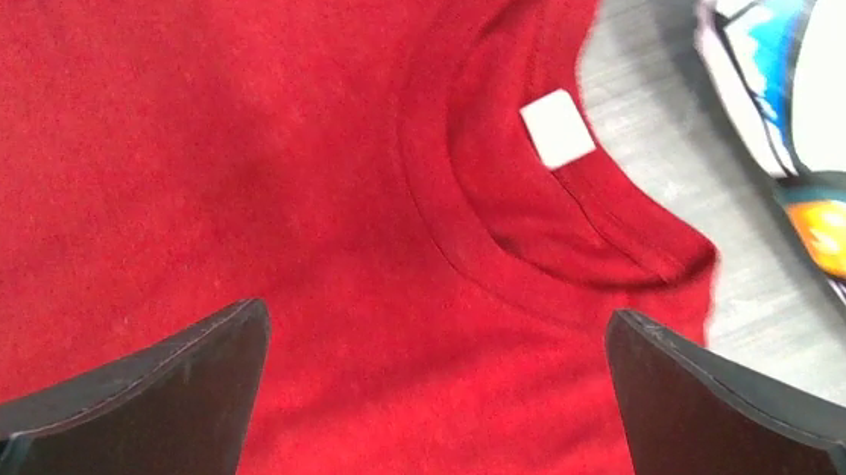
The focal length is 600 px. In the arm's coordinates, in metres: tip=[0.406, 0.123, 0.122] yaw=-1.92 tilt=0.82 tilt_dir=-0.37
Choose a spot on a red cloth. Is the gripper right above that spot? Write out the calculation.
Red cloth: pixel (231, 91)
Where the gripper would land: (429, 278)
Offset right in the image ≈ -0.082 m
Offset up in the image ≈ 0.076 m
Image right, in the arm's axes = (cos(yaw), sin(yaw)) = (cos(-1.92), sin(-1.92)) = (-0.342, -0.940)
Image up, in the arm's axes = (-sin(yaw), cos(yaw)) = (0.940, -0.342)
Move = offset right * image right + offset up * image up = -0.082 * (-0.342, -0.940) + 0.076 * (0.940, -0.342) = (0.099, 0.051) m
Target = tip + move = (0.406, 0.123) + (0.099, 0.051) = (0.505, 0.174) m
Length of the move = sqrt(0.099^2 + 0.051^2) = 0.111 m
Lined up (within 0.02 m)? 0.111 >= 0.02, so no
